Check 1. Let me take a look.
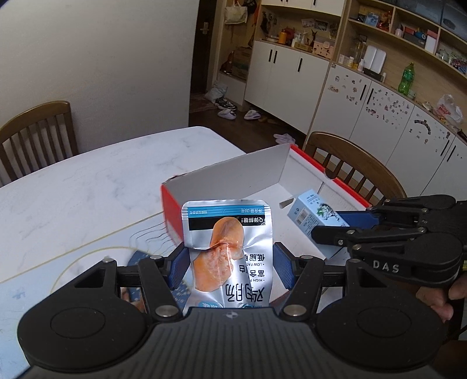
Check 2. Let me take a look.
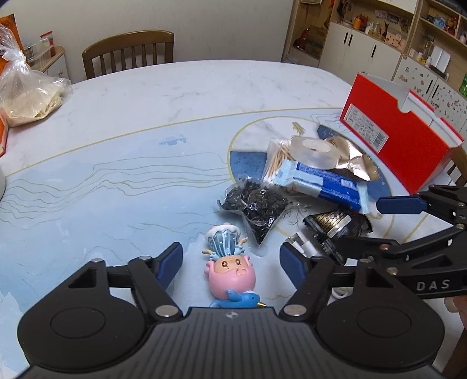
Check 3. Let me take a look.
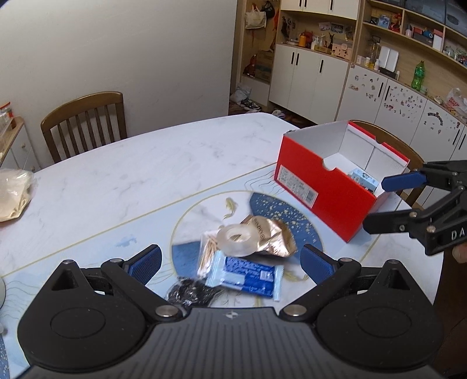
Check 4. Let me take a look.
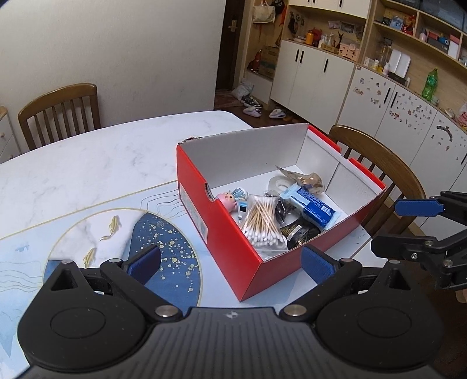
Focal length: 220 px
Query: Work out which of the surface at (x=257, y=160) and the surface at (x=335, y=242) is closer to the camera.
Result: surface at (x=335, y=242)
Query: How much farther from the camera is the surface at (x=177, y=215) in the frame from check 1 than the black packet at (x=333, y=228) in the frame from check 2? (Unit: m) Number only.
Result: 0.08
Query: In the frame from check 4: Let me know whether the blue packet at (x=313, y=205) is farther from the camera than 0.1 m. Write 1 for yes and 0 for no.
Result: 1
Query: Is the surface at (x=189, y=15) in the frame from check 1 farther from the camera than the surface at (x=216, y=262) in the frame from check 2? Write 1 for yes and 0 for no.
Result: 1
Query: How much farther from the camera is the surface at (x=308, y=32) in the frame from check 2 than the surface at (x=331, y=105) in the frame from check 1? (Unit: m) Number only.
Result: 0.48
